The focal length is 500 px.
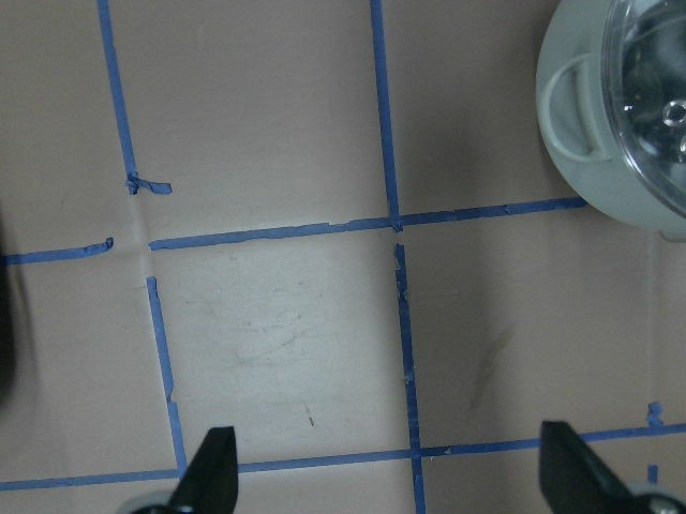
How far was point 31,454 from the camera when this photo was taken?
50.9 centimetres

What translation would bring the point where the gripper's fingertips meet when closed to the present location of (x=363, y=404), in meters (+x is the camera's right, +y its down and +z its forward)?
(0.004, 0.089, 0.334)

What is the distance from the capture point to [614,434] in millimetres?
495

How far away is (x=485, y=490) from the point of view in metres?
0.508

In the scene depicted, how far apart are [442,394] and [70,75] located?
0.458 meters

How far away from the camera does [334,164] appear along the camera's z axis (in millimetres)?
454

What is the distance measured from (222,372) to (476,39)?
0.391 meters

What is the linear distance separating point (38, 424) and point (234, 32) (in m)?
0.433

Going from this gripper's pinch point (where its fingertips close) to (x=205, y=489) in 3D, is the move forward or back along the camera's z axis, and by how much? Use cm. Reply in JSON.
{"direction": "back", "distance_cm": 4.5}

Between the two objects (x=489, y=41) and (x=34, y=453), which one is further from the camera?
(x=34, y=453)

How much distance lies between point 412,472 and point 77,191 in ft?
1.403

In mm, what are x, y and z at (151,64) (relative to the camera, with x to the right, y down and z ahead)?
(-175, -171, 441)

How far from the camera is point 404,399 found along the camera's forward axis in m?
0.493

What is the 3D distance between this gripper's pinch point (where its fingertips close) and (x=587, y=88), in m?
0.277

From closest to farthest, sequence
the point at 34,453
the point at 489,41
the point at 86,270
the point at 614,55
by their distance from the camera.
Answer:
the point at 614,55, the point at 489,41, the point at 86,270, the point at 34,453

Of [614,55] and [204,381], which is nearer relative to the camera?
[614,55]

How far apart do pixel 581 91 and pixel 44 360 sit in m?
0.530

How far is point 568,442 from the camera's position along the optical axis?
5.09 inches

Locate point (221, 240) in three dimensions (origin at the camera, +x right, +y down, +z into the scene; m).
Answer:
(-0.119, -0.015, 0.468)

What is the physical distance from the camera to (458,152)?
1.480 feet

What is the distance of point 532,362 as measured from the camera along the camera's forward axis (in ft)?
1.588

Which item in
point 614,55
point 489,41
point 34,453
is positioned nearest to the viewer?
point 614,55

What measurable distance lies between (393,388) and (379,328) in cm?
6.3

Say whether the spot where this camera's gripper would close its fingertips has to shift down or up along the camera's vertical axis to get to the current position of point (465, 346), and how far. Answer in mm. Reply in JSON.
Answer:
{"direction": "down", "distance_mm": 30}

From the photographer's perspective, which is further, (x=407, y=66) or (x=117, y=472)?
(x=117, y=472)

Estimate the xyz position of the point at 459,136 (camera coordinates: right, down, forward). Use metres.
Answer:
(0.101, -0.108, 0.448)

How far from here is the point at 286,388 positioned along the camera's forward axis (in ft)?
1.617
